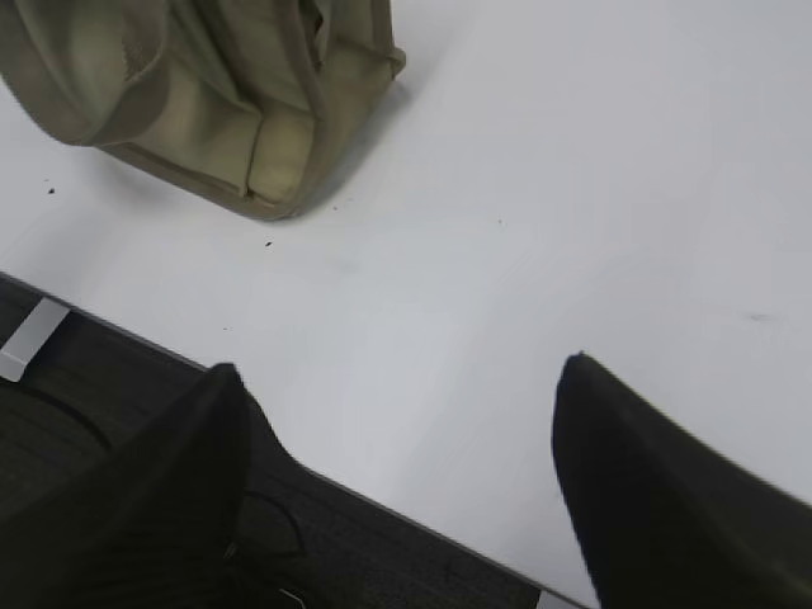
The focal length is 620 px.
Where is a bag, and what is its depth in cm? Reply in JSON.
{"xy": [235, 100], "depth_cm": 33.6}
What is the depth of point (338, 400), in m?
0.328
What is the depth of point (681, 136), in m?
0.412
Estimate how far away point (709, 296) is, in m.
0.360
